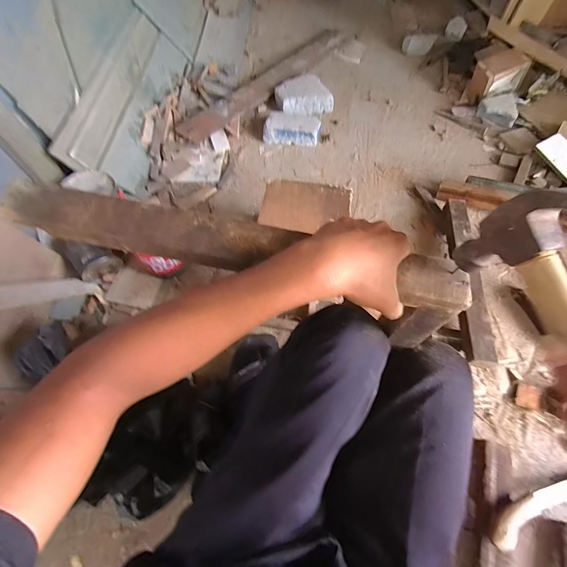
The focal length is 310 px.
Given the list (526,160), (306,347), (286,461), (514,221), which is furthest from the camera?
(526,160)

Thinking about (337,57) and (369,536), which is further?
(337,57)

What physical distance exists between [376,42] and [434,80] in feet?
1.278

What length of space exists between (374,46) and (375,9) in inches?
14.69

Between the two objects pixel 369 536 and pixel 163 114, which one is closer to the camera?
pixel 369 536

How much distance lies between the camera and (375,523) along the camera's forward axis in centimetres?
37.8

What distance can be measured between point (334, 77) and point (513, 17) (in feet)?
2.996

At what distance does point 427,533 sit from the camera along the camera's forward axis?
36.0 centimetres

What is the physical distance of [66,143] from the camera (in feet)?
3.020

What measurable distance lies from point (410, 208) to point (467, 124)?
539mm

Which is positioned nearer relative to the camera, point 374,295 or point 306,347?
point 374,295

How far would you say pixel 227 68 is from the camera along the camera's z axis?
4.645 ft

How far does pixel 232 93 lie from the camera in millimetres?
1281

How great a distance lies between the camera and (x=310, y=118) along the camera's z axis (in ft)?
3.804

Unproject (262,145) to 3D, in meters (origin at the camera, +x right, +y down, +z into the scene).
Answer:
(-0.080, -0.541, 1.190)

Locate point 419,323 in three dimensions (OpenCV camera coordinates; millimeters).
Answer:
(162, 47, 359)

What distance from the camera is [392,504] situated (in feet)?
1.230

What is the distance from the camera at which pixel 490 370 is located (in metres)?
0.790

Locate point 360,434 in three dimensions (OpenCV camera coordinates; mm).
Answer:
(105, 203, 417)

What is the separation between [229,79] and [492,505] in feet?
5.644

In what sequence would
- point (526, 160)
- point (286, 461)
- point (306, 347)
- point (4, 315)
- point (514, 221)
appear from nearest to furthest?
point (514, 221) → point (286, 461) → point (306, 347) → point (4, 315) → point (526, 160)

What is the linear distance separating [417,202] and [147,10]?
1435 millimetres

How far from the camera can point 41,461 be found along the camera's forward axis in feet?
0.752
